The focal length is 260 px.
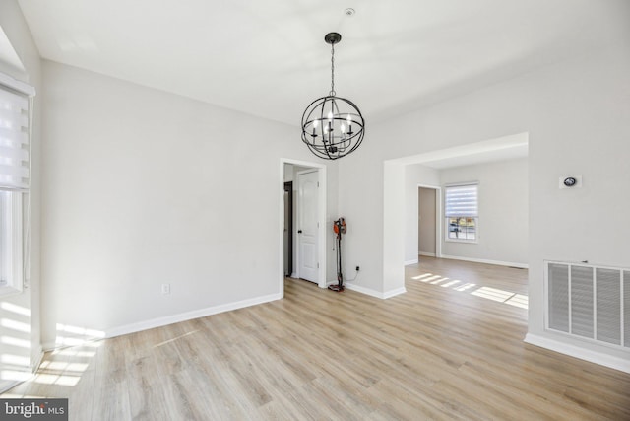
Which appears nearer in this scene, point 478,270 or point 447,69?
point 447,69

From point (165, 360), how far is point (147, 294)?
37.6 inches

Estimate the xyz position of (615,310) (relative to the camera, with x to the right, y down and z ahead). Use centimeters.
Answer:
(263, 87, 228)

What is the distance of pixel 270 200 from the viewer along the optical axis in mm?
4023

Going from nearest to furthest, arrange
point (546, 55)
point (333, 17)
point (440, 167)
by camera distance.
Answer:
point (333, 17)
point (546, 55)
point (440, 167)

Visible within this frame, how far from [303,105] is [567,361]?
3.87 m

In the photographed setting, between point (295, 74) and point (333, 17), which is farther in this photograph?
point (295, 74)

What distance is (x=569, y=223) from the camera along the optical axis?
2504 mm

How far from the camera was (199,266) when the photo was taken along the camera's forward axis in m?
3.38

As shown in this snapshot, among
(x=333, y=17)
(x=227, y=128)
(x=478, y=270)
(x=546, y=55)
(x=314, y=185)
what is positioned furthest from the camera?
(x=478, y=270)

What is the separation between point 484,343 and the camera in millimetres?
2680

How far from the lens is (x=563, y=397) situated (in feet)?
6.19

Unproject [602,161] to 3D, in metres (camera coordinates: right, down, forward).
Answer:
(2.56, -0.44, 2.33)

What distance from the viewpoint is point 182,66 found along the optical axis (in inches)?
104

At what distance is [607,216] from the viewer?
2303 mm

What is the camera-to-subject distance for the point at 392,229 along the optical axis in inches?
170

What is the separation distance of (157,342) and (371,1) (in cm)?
357

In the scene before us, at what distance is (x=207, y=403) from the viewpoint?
1834 millimetres

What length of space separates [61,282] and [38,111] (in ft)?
5.32

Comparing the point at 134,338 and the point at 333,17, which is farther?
the point at 134,338

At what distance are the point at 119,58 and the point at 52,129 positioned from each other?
3.11 ft

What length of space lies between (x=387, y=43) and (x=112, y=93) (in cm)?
288

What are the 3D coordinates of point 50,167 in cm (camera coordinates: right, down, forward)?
(-256, -42, 253)
